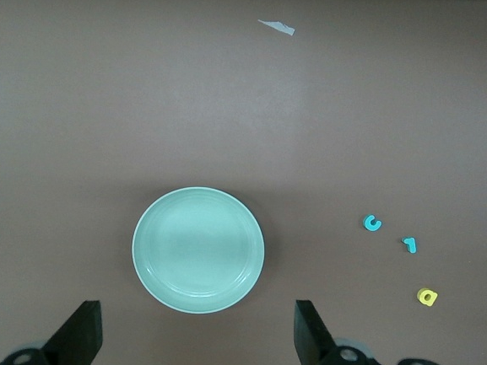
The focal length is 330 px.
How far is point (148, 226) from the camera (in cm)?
50.0
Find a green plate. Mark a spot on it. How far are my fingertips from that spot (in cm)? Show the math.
Where the fingertips would meet: pixel (199, 307), depth ≈ 16.4 cm
Green plate: pixel (198, 241), depth ≈ 51.0 cm
Ahead = object depth − fingertip depth = 51.0 − 16.4 = 34.6 cm
Right of the fingertips ≈ -2.2 cm
Down from the fingertips ≈ 2.7 cm
Distance = √(ahead² + right² + down²) = √(34.6² + (-2.2)² + 2.7²) = 34.8 cm
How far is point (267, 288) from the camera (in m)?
0.521
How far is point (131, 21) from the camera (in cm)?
47.1
